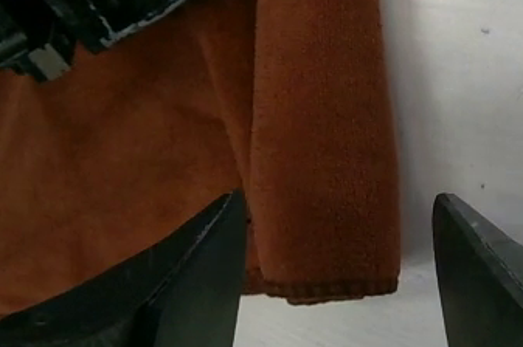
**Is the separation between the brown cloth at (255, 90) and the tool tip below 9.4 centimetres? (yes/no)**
Yes

